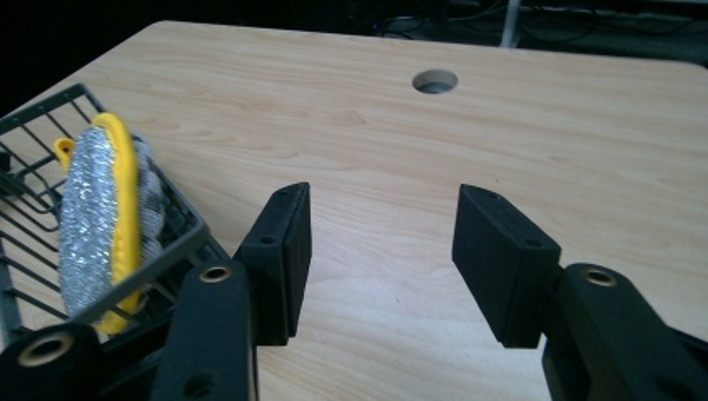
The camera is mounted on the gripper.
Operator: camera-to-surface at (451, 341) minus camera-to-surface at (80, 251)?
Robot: Approx. 4.4 centimeters
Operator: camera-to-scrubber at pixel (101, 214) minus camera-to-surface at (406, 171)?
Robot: Approx. -14.5 centimeters
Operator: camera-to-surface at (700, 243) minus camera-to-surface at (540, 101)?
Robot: Approx. -11.9 centimeters
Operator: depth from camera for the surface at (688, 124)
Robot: Approx. 30.9 centimeters
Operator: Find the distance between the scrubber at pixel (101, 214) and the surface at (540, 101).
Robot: Approx. 37.2 centimeters
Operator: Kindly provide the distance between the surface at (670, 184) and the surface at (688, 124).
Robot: Approx. 8.1 centimeters
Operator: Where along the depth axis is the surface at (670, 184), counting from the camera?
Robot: Approx. 27.2 centimeters
